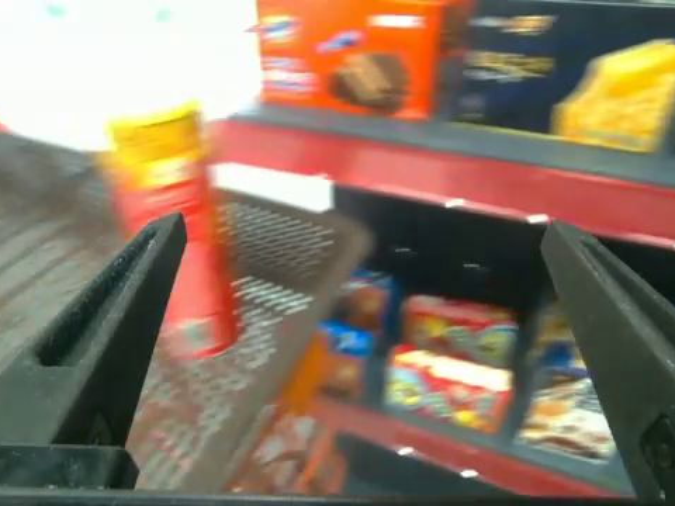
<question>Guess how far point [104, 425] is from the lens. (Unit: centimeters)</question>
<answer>The depth is 8.3 centimeters.</answer>
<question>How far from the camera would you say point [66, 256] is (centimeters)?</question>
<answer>It's 44.4 centimeters away.</answer>
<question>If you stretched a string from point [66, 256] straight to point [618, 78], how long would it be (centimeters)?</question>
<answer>Around 49.5 centimeters.</answer>
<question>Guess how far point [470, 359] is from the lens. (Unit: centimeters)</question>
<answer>That's 63.0 centimeters.</answer>
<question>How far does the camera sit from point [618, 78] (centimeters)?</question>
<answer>Roughly 33.8 centimeters.</answer>
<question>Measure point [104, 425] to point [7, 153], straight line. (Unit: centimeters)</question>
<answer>~52.1 centimeters</answer>
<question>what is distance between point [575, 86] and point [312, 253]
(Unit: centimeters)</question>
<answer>Around 23.5 centimeters, point to point.</answer>
